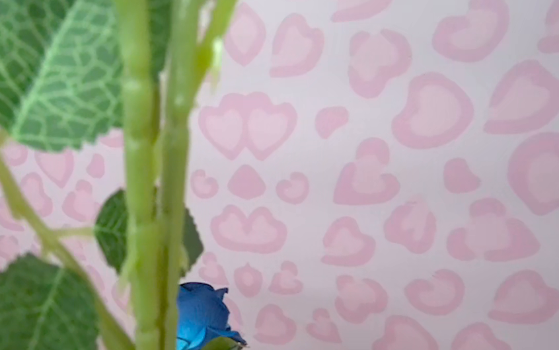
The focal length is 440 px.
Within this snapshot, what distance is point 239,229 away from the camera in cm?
60.1

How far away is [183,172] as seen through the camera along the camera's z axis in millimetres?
67

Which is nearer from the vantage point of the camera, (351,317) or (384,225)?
(384,225)

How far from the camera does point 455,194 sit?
1.772ft

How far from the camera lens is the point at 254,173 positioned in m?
0.577

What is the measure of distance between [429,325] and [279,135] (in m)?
0.276

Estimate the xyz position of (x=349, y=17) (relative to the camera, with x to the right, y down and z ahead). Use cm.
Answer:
(6.4, -14.9, 51.4)

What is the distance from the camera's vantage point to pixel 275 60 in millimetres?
539

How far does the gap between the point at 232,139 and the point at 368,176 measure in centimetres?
16.2

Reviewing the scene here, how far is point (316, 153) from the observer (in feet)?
1.826

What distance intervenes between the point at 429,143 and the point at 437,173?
1.21 inches

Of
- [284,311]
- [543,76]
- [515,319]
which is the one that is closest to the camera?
[543,76]

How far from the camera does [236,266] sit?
61.5cm

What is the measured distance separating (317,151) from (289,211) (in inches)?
3.09

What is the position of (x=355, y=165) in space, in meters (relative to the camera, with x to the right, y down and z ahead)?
(0.078, -0.008, 0.552)

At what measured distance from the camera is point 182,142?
6.6cm

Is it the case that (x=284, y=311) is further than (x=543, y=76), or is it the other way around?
(x=284, y=311)

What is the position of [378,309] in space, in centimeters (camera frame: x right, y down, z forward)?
(11.5, 15.9, 59.1)

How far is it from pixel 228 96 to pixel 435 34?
216 millimetres

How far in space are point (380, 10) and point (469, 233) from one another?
0.240 meters

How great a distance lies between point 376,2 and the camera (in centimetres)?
50.8

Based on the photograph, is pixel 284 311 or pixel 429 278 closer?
pixel 429 278

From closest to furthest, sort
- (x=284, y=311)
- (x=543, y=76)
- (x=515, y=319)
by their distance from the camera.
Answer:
1. (x=543, y=76)
2. (x=515, y=319)
3. (x=284, y=311)
